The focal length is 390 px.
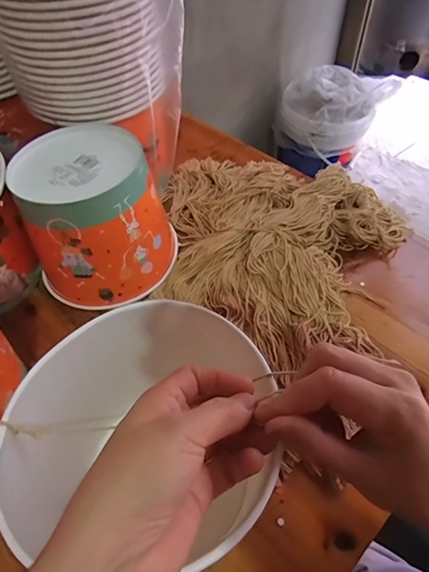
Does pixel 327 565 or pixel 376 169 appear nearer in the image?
pixel 327 565

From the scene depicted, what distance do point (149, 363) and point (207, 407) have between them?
5.32 inches

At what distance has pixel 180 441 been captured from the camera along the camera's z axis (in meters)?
0.178

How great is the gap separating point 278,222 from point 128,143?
0.587 feet

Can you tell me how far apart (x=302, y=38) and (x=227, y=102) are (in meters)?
0.334

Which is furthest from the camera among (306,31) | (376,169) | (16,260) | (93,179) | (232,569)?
(376,169)

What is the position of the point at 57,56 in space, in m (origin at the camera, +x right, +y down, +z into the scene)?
(-0.154, -0.224, 0.384)

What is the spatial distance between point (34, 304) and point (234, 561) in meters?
0.330

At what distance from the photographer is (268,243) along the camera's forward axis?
1.381 feet

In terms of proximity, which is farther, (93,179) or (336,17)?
(336,17)

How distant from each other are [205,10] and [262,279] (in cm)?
98.5

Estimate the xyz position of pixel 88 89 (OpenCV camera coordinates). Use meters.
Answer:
(-0.132, -0.206, 0.411)

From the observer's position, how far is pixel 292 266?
0.399 meters

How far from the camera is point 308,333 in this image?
372mm

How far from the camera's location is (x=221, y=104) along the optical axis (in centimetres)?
125.2

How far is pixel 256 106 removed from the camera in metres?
1.347

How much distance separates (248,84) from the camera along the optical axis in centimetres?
128.7

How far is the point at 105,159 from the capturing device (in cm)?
39.4

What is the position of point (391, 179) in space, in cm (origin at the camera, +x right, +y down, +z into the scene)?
(71.3, -42.9, 158.4)

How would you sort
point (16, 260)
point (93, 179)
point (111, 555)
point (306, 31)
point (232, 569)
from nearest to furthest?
1. point (111, 555)
2. point (232, 569)
3. point (93, 179)
4. point (16, 260)
5. point (306, 31)

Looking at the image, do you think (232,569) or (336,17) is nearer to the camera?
(232,569)

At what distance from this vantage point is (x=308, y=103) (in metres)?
1.209

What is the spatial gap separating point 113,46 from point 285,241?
0.259 m
